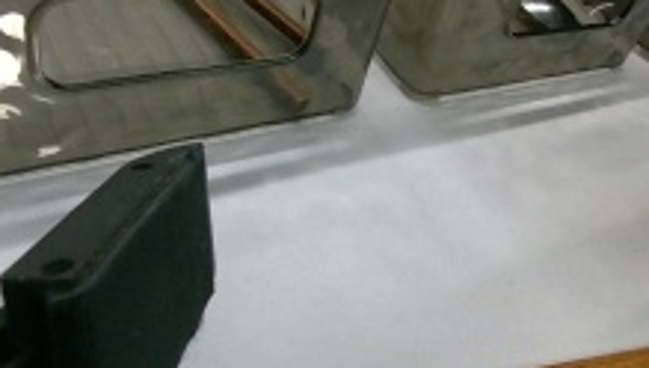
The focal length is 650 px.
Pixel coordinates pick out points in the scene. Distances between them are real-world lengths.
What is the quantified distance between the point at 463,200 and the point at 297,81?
0.243 ft

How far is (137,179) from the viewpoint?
0.090m

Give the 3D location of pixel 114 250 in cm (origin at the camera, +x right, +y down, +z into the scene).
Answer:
(-2.2, 0.7, 7.3)

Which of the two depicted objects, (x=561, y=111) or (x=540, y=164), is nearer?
(x=540, y=164)

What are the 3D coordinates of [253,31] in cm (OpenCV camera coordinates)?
(-3.0, -6.6, 27.7)

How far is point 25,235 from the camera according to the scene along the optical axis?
187mm

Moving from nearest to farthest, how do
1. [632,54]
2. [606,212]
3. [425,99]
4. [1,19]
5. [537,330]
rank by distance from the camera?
[1,19]
[537,330]
[606,212]
[425,99]
[632,54]

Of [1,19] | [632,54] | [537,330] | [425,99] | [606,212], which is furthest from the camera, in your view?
[632,54]

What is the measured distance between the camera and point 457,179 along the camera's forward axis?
9.51 inches

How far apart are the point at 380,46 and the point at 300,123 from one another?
6.2 centimetres

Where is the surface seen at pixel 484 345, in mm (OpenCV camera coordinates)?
(48, 48, 191)

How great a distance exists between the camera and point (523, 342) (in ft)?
0.638

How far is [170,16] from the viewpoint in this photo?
27.3 centimetres

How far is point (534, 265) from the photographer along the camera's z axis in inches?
8.59

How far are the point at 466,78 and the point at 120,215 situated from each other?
219 mm

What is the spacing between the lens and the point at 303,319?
185 mm

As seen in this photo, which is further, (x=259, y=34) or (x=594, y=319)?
(x=259, y=34)

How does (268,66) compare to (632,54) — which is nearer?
(268,66)

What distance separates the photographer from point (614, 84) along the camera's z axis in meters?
0.321

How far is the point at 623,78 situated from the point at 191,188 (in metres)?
0.302

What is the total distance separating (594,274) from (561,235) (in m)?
0.018

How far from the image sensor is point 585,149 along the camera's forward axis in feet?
0.898

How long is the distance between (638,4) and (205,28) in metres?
0.205
